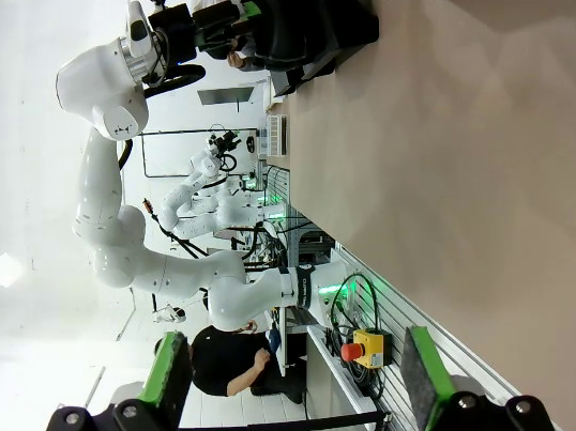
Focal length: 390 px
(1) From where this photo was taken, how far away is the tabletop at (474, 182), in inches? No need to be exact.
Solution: 12
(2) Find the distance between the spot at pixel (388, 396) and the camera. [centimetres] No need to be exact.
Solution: 79
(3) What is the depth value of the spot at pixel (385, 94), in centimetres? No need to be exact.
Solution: 49
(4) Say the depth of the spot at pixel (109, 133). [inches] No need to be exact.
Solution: 22
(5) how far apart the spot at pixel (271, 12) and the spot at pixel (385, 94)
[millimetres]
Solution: 207
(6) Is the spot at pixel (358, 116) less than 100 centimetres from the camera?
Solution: Yes
